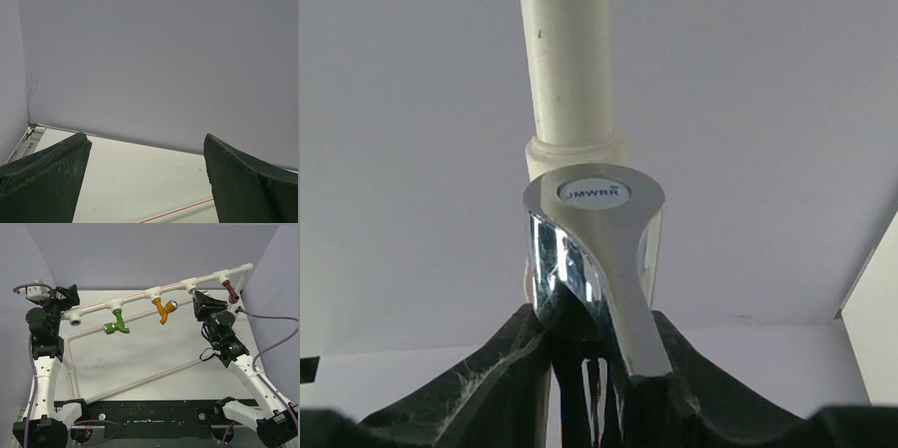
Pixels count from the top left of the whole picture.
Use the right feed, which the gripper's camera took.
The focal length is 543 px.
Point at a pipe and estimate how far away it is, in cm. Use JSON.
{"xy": [562, 41], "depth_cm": 15.3}
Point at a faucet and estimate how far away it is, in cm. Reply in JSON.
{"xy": [594, 248], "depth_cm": 11.2}
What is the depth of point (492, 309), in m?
0.880
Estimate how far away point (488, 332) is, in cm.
93.2
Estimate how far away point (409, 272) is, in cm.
78.6
